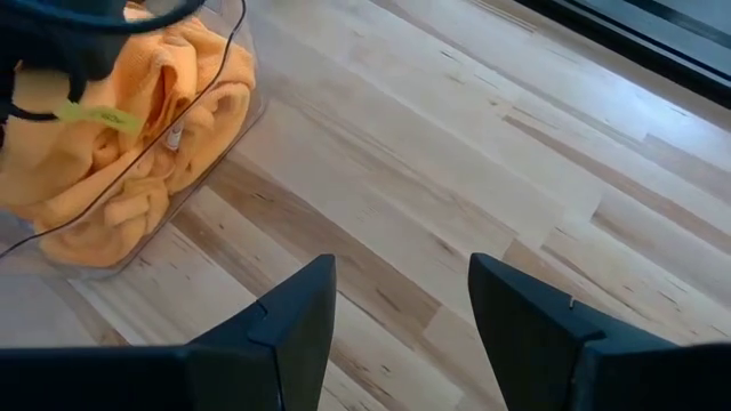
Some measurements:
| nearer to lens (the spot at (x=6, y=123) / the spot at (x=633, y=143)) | The spot at (x=6, y=123). |
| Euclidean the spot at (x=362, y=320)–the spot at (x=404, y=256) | 63 mm. |
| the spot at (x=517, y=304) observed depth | 77 mm. |
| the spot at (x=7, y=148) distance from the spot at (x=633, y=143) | 486 mm. |
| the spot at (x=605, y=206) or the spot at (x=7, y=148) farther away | The spot at (x=605, y=206). |
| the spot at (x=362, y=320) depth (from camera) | 296 mm. |
